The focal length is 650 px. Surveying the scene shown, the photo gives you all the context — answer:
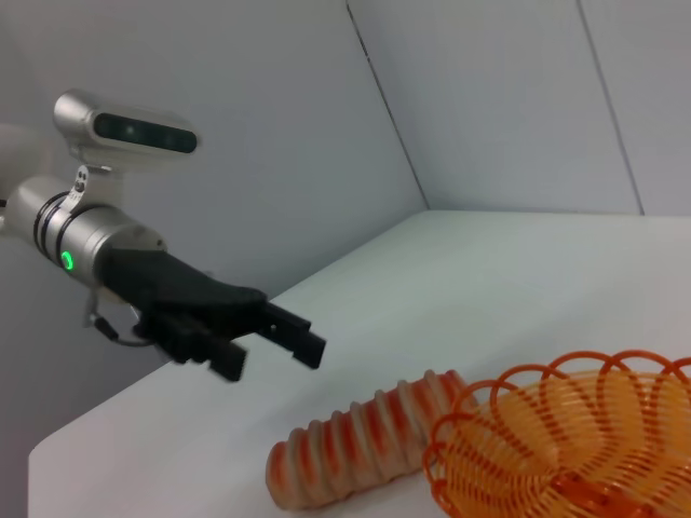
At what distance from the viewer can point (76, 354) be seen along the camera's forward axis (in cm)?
93.5

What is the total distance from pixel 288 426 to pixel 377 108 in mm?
602

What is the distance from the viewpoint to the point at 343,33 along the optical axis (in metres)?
0.977

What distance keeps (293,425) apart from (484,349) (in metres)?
0.172

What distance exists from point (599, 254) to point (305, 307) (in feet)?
1.229

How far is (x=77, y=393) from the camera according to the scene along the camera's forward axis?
95.1 cm

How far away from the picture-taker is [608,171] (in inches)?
25.69

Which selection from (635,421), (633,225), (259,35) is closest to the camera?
(635,421)

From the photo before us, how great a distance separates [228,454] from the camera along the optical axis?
55.4cm

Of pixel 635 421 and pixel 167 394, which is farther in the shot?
pixel 167 394

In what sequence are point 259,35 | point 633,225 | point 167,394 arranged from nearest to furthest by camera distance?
1. point 633,225
2. point 167,394
3. point 259,35

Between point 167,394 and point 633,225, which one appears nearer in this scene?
point 633,225

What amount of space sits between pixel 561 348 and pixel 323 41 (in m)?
0.653

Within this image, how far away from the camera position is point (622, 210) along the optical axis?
65.9 cm

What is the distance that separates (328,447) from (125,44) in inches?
25.87

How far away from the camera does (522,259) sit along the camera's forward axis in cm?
66.4

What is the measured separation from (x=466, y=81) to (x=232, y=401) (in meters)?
0.464

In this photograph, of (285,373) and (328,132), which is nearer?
(285,373)

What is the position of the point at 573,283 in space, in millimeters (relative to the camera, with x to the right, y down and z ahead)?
(190, 20, 565)

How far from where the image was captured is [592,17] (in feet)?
1.903

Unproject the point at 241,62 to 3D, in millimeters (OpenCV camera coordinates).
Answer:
(-156, -279, 922)

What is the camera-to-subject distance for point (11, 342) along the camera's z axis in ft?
2.929

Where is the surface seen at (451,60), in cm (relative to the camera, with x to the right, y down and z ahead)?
(12.1, -24.5, 80.4)
